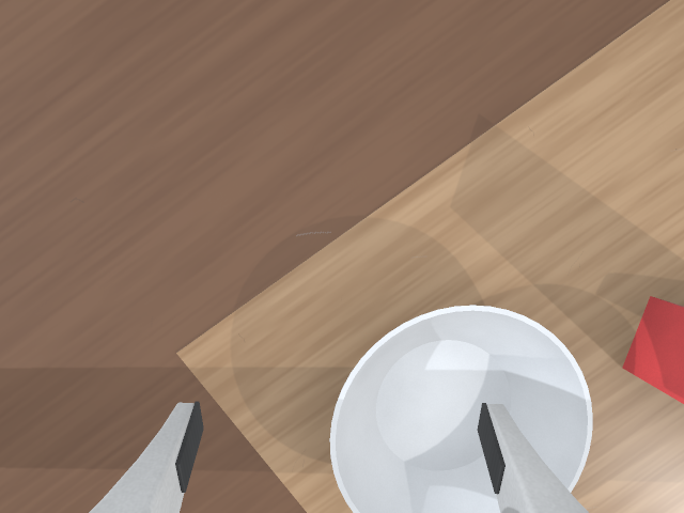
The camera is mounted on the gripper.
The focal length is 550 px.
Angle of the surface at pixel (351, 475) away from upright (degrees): 31°
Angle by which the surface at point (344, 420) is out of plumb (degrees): 31°
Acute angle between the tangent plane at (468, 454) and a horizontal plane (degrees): 0°
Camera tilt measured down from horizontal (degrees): 79°
